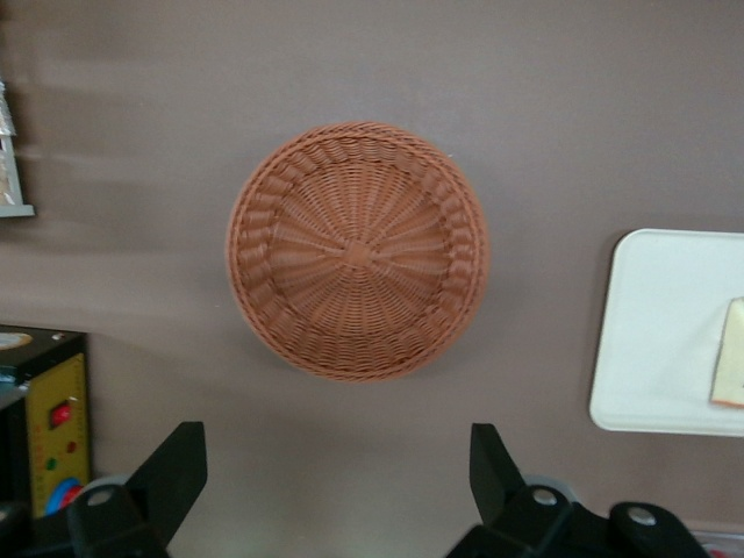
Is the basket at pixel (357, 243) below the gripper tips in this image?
No.
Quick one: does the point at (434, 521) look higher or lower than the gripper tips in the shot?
Lower.
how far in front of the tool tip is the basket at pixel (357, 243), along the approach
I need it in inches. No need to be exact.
16 in.
